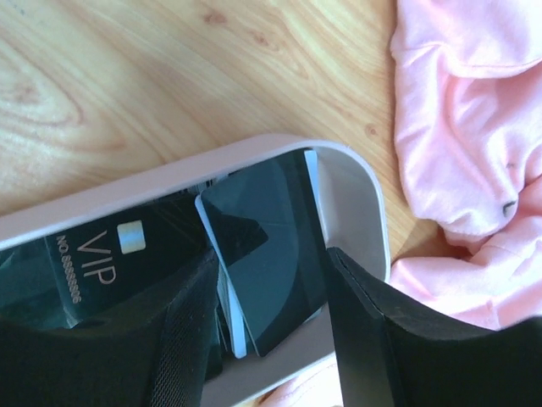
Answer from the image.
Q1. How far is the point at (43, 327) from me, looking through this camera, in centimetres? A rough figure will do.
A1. 13 centimetres.

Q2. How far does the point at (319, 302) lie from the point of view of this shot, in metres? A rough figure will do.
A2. 0.17 metres.

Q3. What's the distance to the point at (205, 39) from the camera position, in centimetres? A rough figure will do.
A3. 15 centimetres.

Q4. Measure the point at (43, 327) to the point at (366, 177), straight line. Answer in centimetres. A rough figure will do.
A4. 13 centimetres.

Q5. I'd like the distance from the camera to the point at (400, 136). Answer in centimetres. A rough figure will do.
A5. 20 centimetres.

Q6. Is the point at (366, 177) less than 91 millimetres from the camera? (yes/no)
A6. No.

